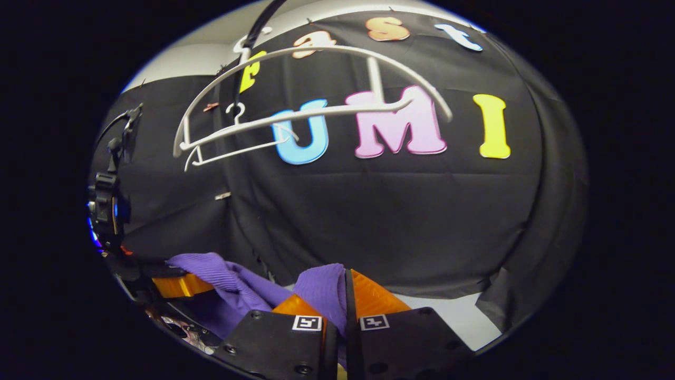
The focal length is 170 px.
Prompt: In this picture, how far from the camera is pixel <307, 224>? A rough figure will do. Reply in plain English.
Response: Pixel <307, 224> appears at a camera distance of 91 cm.

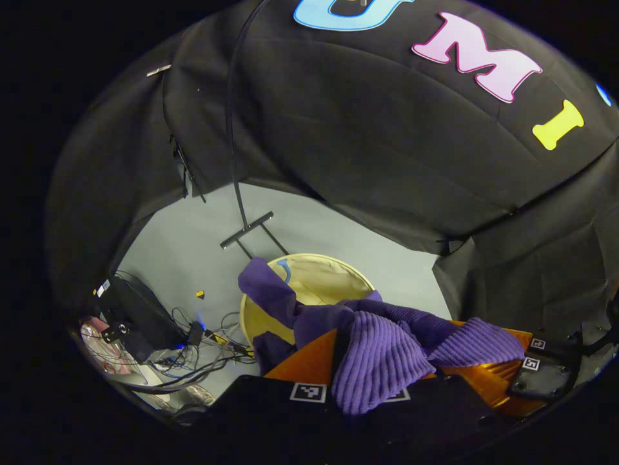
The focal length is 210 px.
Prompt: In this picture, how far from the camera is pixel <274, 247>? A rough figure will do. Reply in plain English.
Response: Pixel <274, 247> appears at a camera distance of 95 cm.

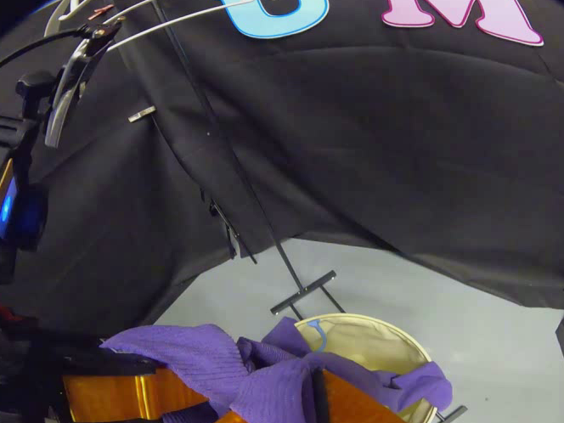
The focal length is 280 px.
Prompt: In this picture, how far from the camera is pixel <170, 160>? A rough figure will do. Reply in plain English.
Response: Pixel <170, 160> appears at a camera distance of 108 cm.

